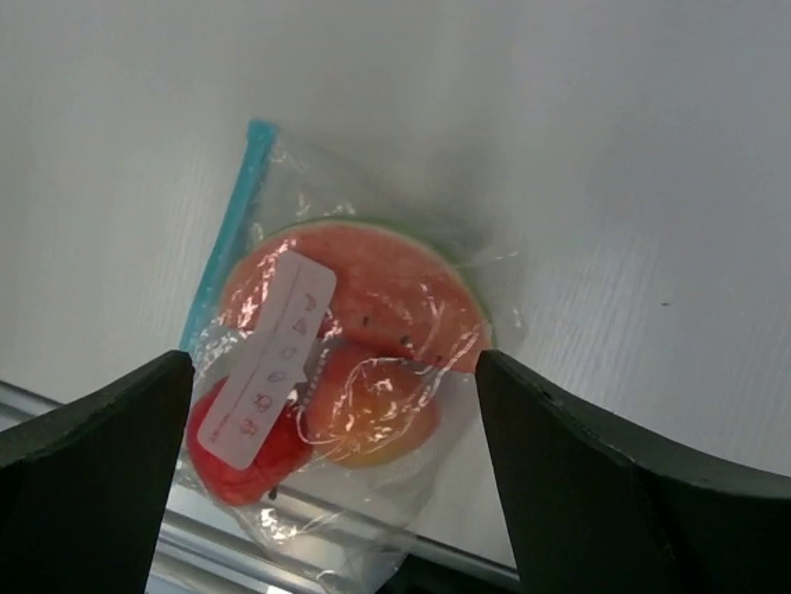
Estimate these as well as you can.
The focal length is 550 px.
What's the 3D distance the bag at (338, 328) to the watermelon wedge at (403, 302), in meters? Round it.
0.03
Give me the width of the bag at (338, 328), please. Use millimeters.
172
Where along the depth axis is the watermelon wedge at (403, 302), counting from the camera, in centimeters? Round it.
26
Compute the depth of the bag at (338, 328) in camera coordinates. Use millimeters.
267
